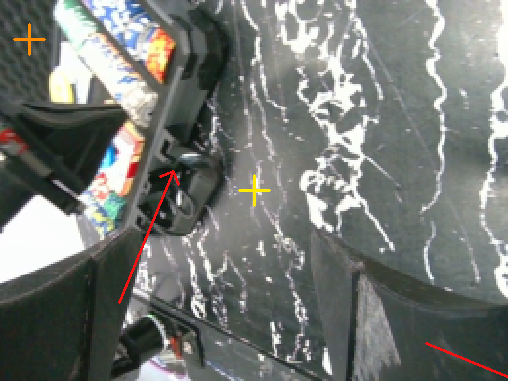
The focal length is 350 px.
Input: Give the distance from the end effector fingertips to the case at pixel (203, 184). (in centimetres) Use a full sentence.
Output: The Euclidean distance from the gripper fingertips to the case at pixel (203, 184) is 21 centimeters.
